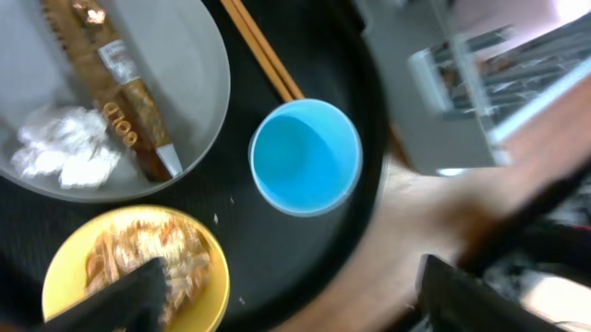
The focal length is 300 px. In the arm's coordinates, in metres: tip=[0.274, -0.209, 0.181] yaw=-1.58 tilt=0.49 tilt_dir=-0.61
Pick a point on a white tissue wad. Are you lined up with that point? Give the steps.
White tissue wad: pixel (64, 151)
Spot straight below the gripper: (236, 192)
Offset right in the image: about -0.120 m
Offset up in the image: about 0.037 m
Image right, in the arm's axes = (cos(yaw), sin(yaw)) = (cos(-1.58), sin(-1.58)) = (-0.009, -1.000)
Image up, in the arm's axes = (-sin(yaw), cos(yaw)) = (1.000, -0.009)
Move = offset right * image right + offset up * image up = -0.120 * (-0.009, -1.000) + 0.037 * (1.000, -0.009) = (0.038, 0.120) m
Target = tip + move = (0.274, -0.209) + (0.038, 0.120) = (0.312, -0.089) m
Length of the move = sqrt(0.038^2 + 0.120^2) = 0.126 m
Lined up (within 0.02 m)? 0.126 >= 0.02, so no
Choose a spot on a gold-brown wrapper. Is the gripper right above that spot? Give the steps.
Gold-brown wrapper: pixel (116, 83)
Spot straight below the gripper: (236, 192)
Offset right in the image: about -0.090 m
Offset up in the image: about 0.088 m
Image right, in the arm's axes = (cos(yaw), sin(yaw)) = (cos(-1.58), sin(-1.58)) = (-0.009, -1.000)
Image up, in the arm's axes = (-sin(yaw), cos(yaw)) = (1.000, -0.009)
Move = offset right * image right + offset up * image up = -0.090 * (-0.009, -1.000) + 0.088 * (1.000, -0.009) = (0.089, 0.089) m
Target = tip + move = (0.274, -0.209) + (0.089, 0.089) = (0.363, -0.120) m
Length of the move = sqrt(0.089^2 + 0.089^2) = 0.126 m
Lined up (within 0.02 m)? 0.126 >= 0.02, so no
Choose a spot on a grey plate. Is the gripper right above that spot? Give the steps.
Grey plate: pixel (185, 83)
Spot straight below the gripper: (236, 192)
Offset right in the image: about -0.043 m
Offset up in the image: about 0.095 m
Image right, in the arm's axes = (cos(yaw), sin(yaw)) = (cos(-1.58), sin(-1.58)) = (-0.009, -1.000)
Image up, in the arm's axes = (-sin(yaw), cos(yaw)) = (1.000, -0.009)
Move = offset right * image right + offset up * image up = -0.043 * (-0.009, -1.000) + 0.095 * (1.000, -0.009) = (0.095, 0.042) m
Target = tip + move = (0.274, -0.209) + (0.095, 0.042) = (0.369, -0.167) m
Length of the move = sqrt(0.095^2 + 0.042^2) = 0.104 m
Lined up (within 0.02 m)? 0.104 >= 0.02, so no
